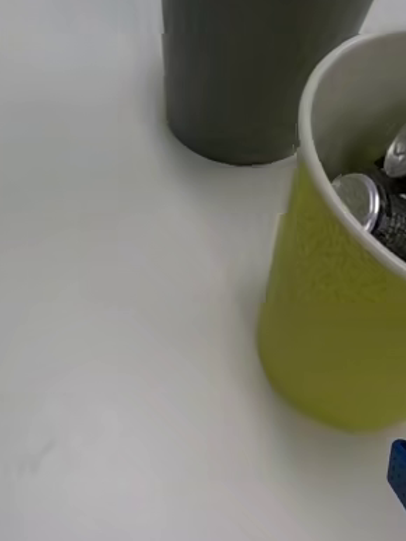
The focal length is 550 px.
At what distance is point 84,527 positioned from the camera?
0.363 meters

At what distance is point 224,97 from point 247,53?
5.2 cm

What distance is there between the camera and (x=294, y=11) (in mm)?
416

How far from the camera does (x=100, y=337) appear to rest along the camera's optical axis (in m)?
0.445

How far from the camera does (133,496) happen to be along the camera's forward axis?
380 millimetres

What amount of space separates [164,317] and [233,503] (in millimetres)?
159

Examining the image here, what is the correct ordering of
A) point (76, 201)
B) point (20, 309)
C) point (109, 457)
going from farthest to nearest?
point (76, 201)
point (20, 309)
point (109, 457)

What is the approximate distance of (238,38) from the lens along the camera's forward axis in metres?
0.440

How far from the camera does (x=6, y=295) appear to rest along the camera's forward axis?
44.9 cm

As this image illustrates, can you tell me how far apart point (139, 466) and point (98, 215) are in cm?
23.4

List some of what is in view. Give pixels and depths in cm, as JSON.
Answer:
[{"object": "gray bin", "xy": [254, 9], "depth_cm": 41.5}, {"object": "green bin", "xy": [366, 304], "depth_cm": 27.3}]

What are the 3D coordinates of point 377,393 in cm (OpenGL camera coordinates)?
(10.9, -7.7, -34.5)

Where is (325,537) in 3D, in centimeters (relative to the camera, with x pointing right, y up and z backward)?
(8.8, -19.2, -38.7)

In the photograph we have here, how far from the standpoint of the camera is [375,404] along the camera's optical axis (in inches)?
14.30

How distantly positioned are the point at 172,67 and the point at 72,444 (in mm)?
343

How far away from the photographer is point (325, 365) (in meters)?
0.355

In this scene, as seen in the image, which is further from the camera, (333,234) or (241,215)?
(241,215)

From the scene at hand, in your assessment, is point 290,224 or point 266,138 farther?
point 266,138
